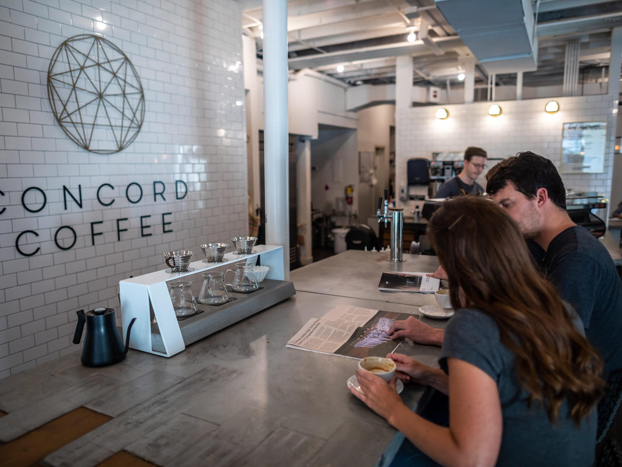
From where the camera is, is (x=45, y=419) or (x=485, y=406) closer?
(x=485, y=406)

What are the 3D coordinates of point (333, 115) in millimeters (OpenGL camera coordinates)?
(452, 2447, -9198)

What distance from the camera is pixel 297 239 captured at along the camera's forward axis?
820 cm

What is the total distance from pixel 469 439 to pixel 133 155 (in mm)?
3338

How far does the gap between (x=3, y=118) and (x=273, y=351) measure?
232cm

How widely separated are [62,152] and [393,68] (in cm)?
703

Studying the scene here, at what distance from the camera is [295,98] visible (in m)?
7.89

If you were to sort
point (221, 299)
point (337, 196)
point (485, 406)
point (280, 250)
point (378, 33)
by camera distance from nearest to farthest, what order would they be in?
point (485, 406) → point (221, 299) → point (280, 250) → point (378, 33) → point (337, 196)

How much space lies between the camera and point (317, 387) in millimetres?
1576

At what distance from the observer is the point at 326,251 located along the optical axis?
9.96 meters

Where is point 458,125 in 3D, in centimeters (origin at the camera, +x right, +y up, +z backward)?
(256, 186, -775)

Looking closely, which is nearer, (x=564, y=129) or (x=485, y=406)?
(x=485, y=406)

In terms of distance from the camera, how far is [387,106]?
37.8ft

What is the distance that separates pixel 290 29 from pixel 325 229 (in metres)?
4.95

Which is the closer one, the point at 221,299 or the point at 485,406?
the point at 485,406

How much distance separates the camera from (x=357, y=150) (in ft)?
33.7

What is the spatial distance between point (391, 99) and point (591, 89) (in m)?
4.67

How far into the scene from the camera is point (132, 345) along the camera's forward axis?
6.24 ft

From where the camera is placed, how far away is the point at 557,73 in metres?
9.69

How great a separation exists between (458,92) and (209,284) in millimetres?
10524

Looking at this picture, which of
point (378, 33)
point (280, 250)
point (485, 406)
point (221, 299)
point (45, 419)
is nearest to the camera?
point (485, 406)

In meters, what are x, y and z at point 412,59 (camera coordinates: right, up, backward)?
(1.83, 3.13, -8.02)

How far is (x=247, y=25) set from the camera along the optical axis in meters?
5.84
